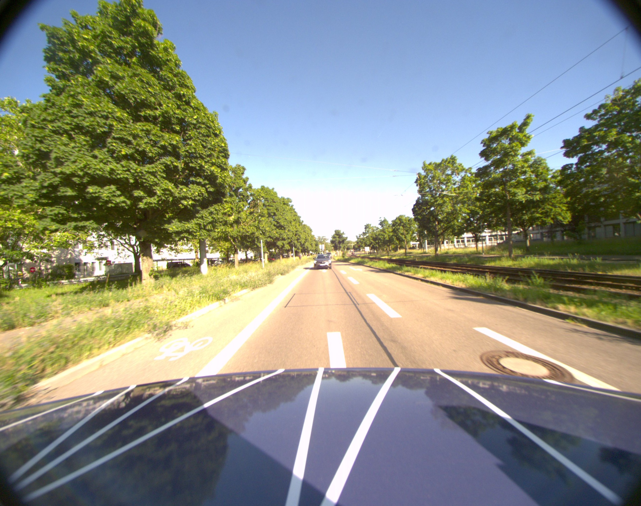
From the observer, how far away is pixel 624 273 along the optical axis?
10092 mm

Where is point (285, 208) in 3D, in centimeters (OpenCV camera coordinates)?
(-555, -709, 3414)

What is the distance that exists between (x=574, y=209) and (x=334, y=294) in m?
29.5

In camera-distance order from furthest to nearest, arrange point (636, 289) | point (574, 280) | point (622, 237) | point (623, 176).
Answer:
point (622, 237) > point (623, 176) > point (574, 280) > point (636, 289)

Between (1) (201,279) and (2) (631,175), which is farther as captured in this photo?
(2) (631,175)

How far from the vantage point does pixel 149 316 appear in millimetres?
5189

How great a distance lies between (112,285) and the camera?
18.8 metres

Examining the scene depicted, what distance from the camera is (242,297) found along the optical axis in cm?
775

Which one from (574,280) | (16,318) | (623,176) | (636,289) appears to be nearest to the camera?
(16,318)

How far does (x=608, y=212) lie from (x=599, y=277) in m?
18.3

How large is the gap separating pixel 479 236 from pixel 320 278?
39.5m

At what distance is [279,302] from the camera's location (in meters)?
7.92

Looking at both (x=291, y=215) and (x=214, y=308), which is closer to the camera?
(x=214, y=308)

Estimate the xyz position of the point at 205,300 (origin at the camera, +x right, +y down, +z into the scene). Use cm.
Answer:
(-380, 147, 736)

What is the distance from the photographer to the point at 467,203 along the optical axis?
959 inches

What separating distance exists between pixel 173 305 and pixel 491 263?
69.8 feet

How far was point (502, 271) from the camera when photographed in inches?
584

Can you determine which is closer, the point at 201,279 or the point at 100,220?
the point at 100,220

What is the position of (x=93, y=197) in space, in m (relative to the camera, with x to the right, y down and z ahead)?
(-7.82, -2.00, 7.71)

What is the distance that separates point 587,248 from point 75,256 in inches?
3138

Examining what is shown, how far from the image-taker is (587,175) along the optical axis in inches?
743

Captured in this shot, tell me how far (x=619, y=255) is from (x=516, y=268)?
13757 millimetres

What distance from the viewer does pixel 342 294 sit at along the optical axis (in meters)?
9.02
